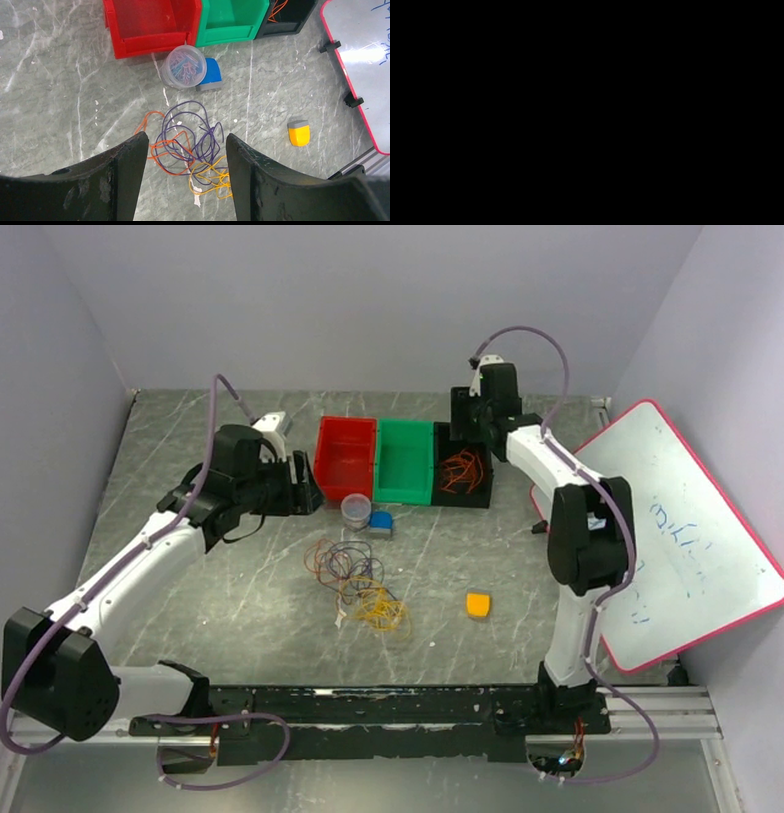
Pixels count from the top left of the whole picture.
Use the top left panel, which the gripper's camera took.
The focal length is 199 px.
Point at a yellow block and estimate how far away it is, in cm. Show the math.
Position in the image: (299, 134)
Edge pixels: (297, 120), (300, 146)
Apparent span = sqrt((300 - 297)**2 + (146 - 120)**2) = 26 px
Physical span ~ 5.7 cm
Depth = focal length * physical span / apparent span = 199 * 5.7 / 26 = 43.6 cm
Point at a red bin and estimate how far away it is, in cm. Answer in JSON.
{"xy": [152, 41], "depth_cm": 27.5}
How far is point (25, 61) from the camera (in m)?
0.250
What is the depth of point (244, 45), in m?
0.388
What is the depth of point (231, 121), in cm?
37.4
